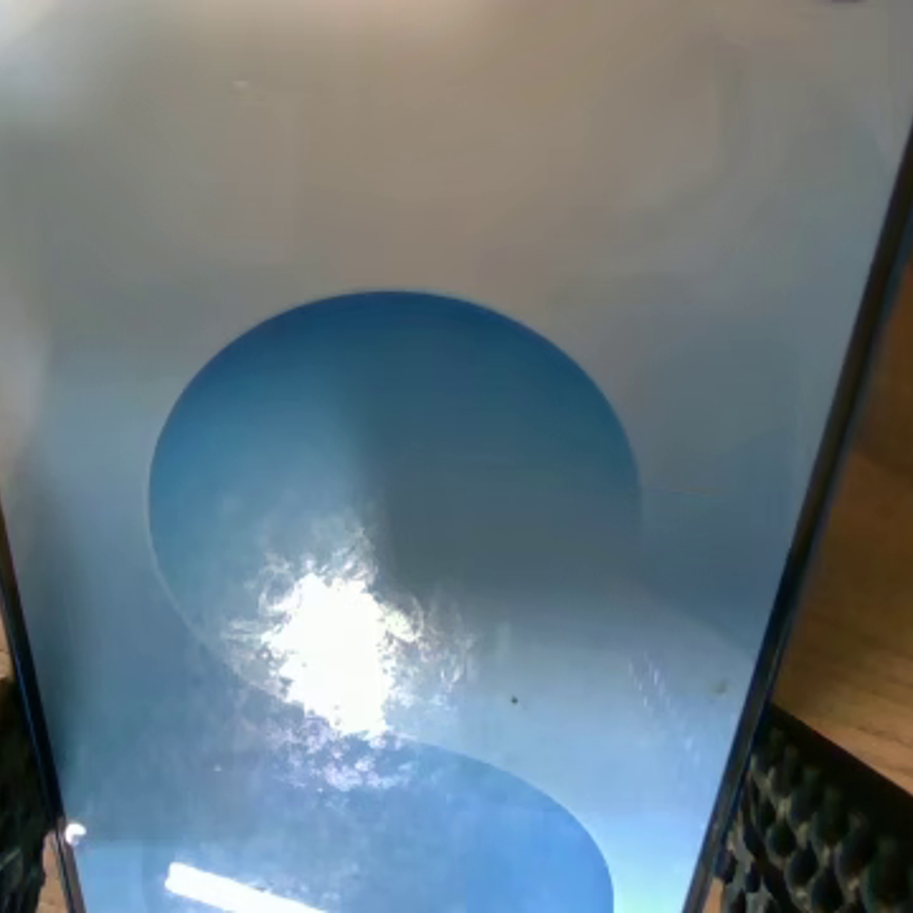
Determine how far the end effector tips are from the phone at (417, 270). 2 inches
